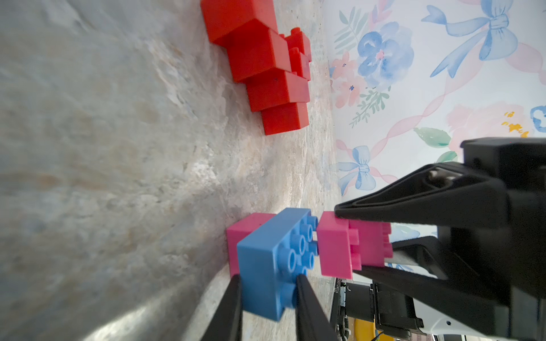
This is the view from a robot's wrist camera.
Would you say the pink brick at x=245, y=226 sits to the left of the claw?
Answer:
Yes
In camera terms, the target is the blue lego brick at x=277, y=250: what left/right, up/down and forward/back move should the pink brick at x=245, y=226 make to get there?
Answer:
0.018 metres to the right, 0.002 metres down, 0.031 metres back
